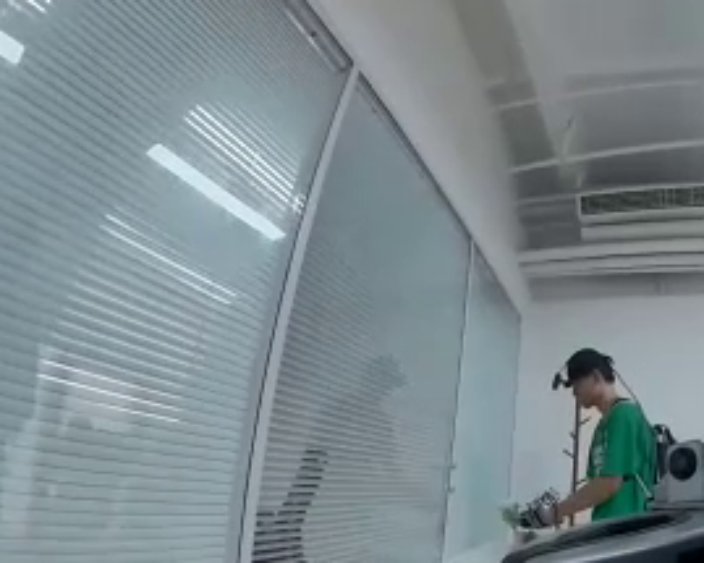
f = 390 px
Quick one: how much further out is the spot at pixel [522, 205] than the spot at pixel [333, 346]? Depth difference is 1.76 m.
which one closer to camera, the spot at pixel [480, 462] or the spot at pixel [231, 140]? The spot at pixel [231, 140] is closer to the camera.
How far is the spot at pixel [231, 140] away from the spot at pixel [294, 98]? 0.27 m or so.
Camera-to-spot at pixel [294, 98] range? About 1.08 m from the camera.
